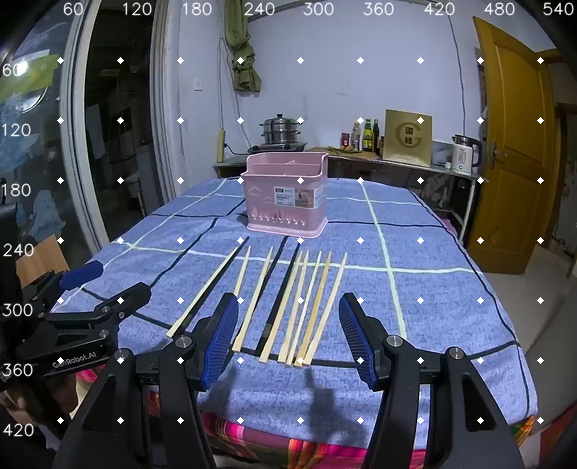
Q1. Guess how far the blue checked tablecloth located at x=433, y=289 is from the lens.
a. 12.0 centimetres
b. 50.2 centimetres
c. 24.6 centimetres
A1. c

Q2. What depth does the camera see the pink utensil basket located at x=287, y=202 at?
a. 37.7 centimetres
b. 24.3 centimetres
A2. a

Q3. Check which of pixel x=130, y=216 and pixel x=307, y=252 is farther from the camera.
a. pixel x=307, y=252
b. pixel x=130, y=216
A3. b

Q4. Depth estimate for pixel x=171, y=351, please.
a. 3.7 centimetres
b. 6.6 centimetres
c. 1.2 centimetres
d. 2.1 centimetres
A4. b

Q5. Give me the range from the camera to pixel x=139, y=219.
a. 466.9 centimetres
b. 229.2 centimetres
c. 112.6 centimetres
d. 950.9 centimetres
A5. b

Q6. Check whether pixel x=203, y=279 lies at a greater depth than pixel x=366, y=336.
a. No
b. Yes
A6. b

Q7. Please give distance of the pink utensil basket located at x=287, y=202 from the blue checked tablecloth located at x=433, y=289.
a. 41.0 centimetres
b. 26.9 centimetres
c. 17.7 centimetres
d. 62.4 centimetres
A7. b

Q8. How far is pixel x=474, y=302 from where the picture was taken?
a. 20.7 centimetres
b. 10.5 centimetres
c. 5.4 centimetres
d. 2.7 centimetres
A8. a

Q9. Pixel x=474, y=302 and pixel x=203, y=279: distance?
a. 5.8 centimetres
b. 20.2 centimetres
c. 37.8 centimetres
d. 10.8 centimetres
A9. c

